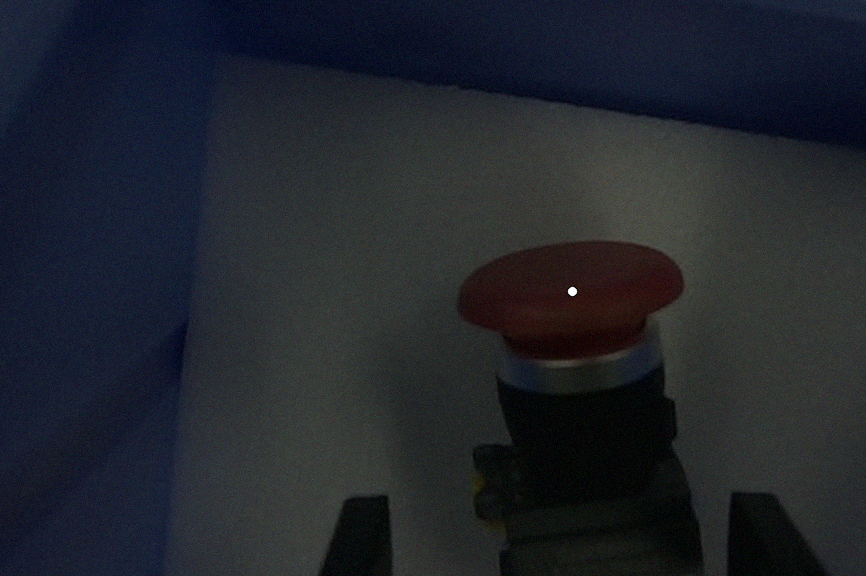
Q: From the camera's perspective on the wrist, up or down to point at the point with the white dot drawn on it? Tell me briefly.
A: Go up to aim at the point with the white dot drawn on it.
